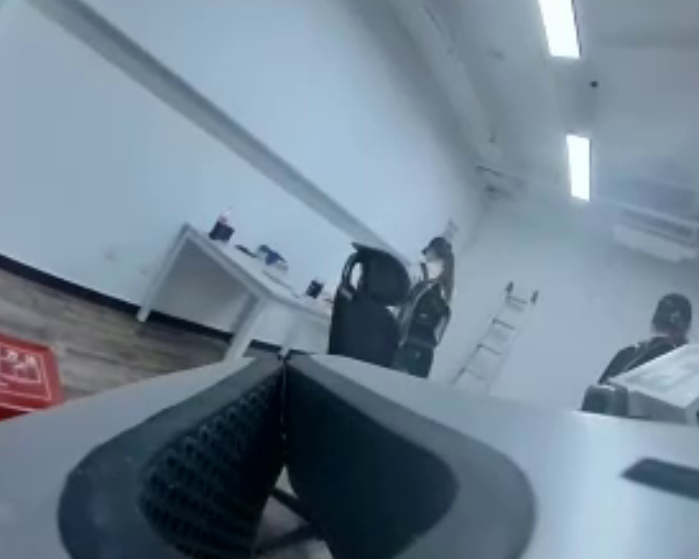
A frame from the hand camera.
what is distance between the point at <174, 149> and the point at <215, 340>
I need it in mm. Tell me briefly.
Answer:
The straight-line distance between the point at <174, 149> and the point at <215, 340> is 1577 millimeters.
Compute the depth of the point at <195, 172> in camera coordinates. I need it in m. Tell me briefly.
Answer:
The distance from the camera to the point at <195, 172> is 2.286 meters.
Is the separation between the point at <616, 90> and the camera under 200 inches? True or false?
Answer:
True
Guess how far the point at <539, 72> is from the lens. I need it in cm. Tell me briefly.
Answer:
The distance from the camera to the point at <539, 72> is 295.8 centimeters.
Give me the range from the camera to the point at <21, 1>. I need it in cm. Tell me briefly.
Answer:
Relative to the camera, the point at <21, 1> sits at a depth of 111.1 centimeters.
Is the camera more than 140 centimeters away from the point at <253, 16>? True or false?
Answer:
True
